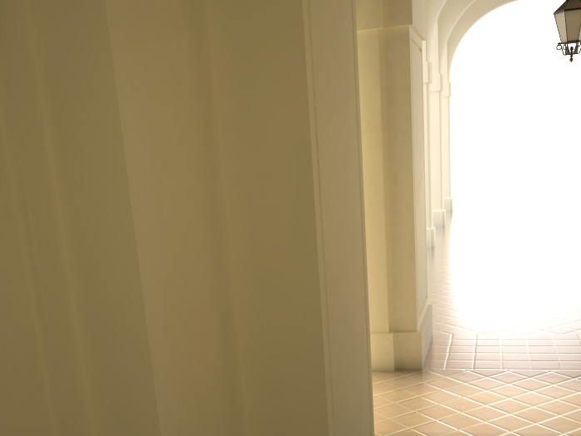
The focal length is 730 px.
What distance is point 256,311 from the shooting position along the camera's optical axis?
145 inches

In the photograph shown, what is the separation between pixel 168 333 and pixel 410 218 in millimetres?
5339

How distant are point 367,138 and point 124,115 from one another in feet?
17.6

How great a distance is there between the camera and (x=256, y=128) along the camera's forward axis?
3.58m

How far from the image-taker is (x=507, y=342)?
883 cm

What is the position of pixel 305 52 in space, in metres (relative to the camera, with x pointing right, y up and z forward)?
(0.06, 0.73, 3.48)

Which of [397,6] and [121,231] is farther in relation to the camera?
[397,6]

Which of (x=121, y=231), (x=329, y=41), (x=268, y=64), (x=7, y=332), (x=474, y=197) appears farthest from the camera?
(x=474, y=197)

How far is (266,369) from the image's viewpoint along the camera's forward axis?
370 cm

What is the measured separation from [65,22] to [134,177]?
22.4 inches

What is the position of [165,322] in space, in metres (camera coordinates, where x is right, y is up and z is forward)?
(-0.50, -0.42, 2.90)

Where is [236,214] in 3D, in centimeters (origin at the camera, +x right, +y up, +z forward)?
(-27, 1, 365)

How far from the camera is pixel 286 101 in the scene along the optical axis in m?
3.52

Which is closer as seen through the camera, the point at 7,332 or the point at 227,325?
the point at 7,332

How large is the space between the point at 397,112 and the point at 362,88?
0.44 metres

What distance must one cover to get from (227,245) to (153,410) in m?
1.10

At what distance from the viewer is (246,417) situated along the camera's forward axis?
12.4 feet

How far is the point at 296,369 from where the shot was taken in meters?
3.66

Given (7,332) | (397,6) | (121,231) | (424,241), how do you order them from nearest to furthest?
1. (7,332)
2. (121,231)
3. (397,6)
4. (424,241)

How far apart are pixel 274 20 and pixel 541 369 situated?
18.4 feet

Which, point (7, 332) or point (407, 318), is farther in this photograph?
point (407, 318)

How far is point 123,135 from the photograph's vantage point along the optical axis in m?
2.68

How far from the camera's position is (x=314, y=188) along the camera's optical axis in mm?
3543
